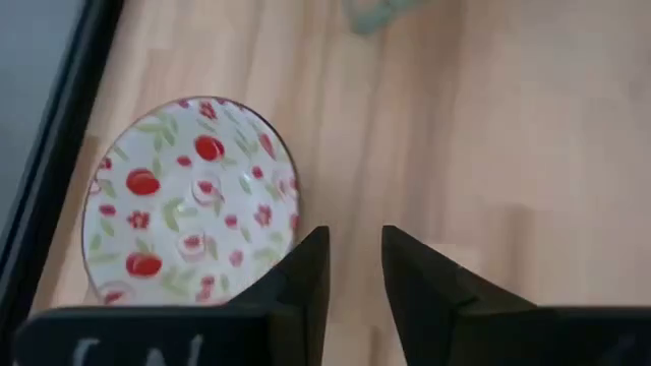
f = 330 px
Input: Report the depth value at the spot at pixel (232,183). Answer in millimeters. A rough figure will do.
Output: 215 mm.
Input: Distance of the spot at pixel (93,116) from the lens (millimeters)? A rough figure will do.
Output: 258 mm.
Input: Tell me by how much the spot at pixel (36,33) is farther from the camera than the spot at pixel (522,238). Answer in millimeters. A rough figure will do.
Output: 109 mm.
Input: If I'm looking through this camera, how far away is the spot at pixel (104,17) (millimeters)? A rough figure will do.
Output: 267 mm.
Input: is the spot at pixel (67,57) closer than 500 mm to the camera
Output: Yes.
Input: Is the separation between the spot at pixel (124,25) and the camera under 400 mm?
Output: Yes.
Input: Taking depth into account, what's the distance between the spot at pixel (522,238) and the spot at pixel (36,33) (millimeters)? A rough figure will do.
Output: 405 mm.
